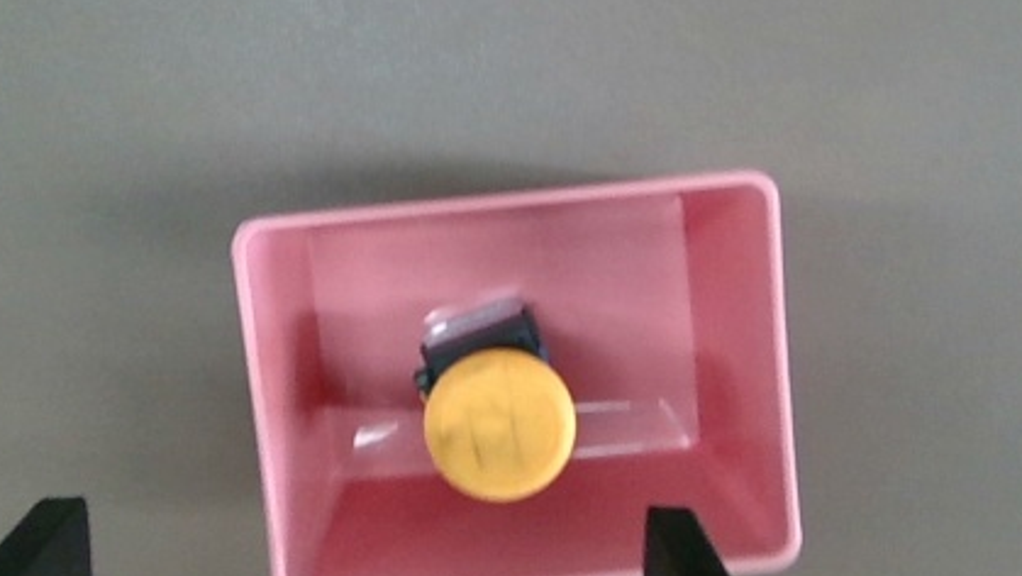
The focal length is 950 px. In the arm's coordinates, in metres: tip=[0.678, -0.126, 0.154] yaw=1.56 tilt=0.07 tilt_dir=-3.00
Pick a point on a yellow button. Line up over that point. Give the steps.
Yellow button: pixel (498, 411)
Where the gripper would land: (406, 338)
Offset right in the image ~ 0.026 m
Offset up in the image ~ -0.002 m
Image right, in the arm's axes = (cos(yaw), sin(yaw)) = (cos(1.56), sin(1.56)) = (0.011, 1.000)
Image up, in the arm's axes = (-sin(yaw), cos(yaw)) = (-1.000, 0.011)
Move = offset right * image right + offset up * image up = 0.026 * (0.011, 1.000) + (-0.002) * (-1.000, 0.011) = (0.002, 0.026) m
New position = tip + move = (0.678, -0.126) + (0.002, 0.026) = (0.680, -0.100) m
Length of the move = sqrt(0.002**2 + 0.026**2) = 0.026 m
Already lined up (within 0.02 m)? 0.026 >= 0.02, so no
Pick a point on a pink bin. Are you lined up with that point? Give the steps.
Pink bin: pixel (652, 279)
Where the gripper would land: (406, 338)
Offset right in the image ~ 0.084 m
Offset up in the image ~ 0.019 m
Image right, in the arm's axes = (cos(yaw), sin(yaw)) = (cos(1.56), sin(1.56)) = (0.011, 1.000)
Image up, in the arm's axes = (-sin(yaw), cos(yaw)) = (-1.000, 0.011)
Move = offset right * image right + offset up * image up = 0.084 * (0.011, 1.000) + 0.019 * (-1.000, 0.011) = (-0.018, 0.084) m
New position = tip + move = (0.678, -0.126) + (-0.018, 0.084) = (0.660, -0.042) m
Length of the move = sqrt((-0.018)**2 + 0.084**2) = 0.086 m
Lined up (within 0.02 m)? 0.086 >= 0.02, so no
